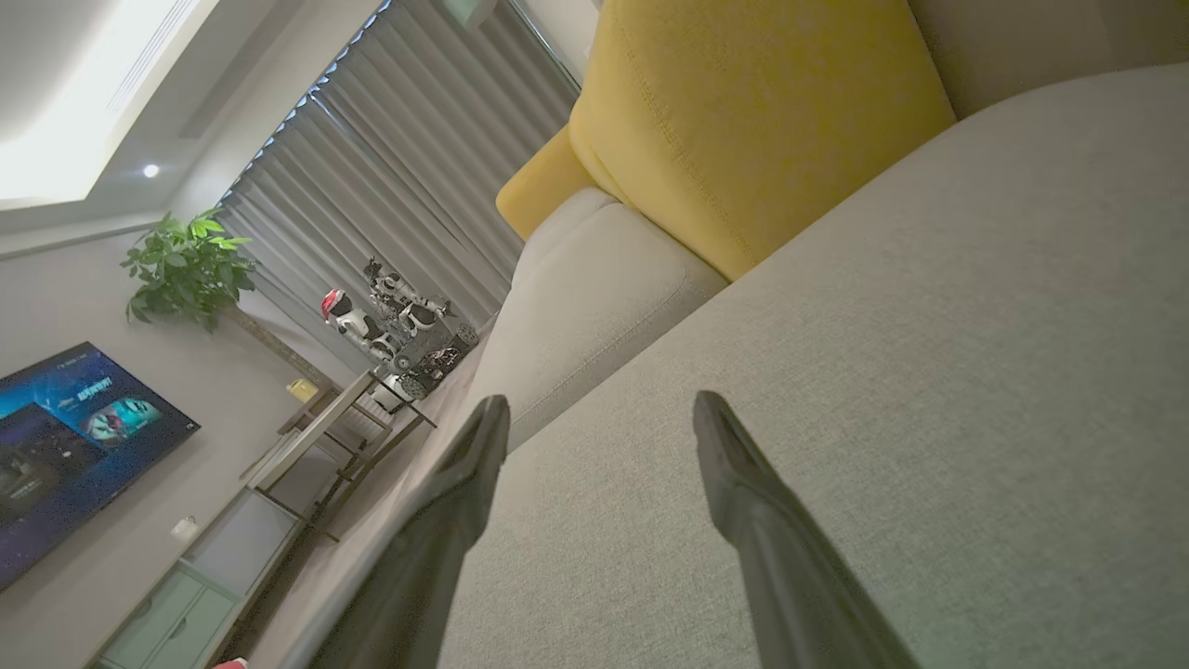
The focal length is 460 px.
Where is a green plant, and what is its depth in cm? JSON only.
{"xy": [188, 263], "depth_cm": 283.2}
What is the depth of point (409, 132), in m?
3.40
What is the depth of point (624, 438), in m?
0.35
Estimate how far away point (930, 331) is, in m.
0.23
